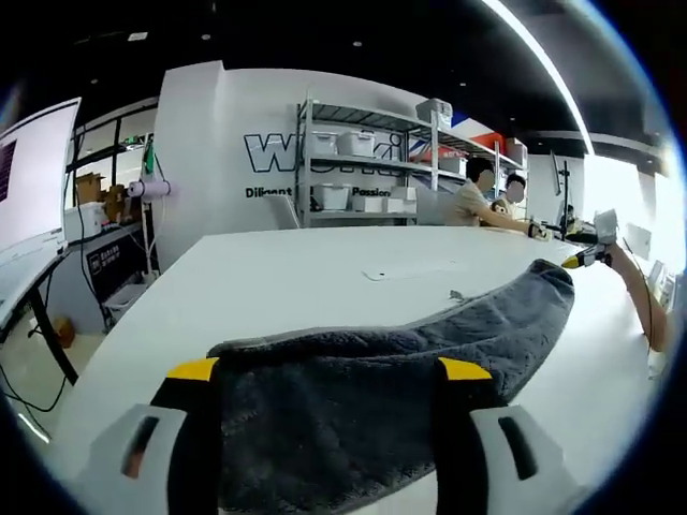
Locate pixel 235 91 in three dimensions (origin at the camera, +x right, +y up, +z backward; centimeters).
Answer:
(-117.1, 191.3, -187.9)

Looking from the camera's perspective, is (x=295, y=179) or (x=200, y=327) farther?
(x=295, y=179)

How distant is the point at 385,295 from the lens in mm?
361

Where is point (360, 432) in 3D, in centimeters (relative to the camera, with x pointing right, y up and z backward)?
(1.5, -11.7, -11.9)

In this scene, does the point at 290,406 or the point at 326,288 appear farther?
the point at 326,288

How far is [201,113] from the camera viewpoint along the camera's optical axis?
1.747 m

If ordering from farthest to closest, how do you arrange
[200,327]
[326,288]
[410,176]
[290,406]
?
[410,176]
[326,288]
[200,327]
[290,406]

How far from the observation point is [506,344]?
0.514 feet

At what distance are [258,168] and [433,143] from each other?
208.6 centimetres

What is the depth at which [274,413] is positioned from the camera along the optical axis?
0.129 metres

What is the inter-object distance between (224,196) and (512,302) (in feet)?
8.498

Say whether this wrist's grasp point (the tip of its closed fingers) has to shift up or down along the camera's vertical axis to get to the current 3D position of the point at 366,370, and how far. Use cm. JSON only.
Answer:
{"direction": "down", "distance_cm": 4.0}

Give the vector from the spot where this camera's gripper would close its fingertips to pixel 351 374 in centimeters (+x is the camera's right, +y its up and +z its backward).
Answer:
(1.4, -4.3, -4.1)

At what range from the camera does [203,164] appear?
1.968 metres

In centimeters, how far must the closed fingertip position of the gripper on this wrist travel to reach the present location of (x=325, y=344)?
6.9

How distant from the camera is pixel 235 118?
2.002 metres

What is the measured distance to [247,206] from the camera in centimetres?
237.7

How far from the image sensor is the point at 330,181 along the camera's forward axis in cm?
267.3

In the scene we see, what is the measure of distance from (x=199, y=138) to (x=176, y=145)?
0.266m

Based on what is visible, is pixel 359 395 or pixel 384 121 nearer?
pixel 359 395

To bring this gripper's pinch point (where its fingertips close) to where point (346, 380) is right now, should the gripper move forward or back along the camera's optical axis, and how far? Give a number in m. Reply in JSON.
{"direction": "forward", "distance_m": 0.037}

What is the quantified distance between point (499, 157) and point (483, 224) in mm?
2800

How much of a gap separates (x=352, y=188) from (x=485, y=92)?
288.7 cm

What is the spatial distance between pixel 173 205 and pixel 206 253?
77.68 inches

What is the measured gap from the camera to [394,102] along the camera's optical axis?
2641 mm

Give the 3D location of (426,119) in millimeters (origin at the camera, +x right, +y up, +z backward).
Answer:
(1206, 1889, -2491)

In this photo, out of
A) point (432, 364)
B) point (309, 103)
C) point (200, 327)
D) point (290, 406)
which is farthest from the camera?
point (309, 103)
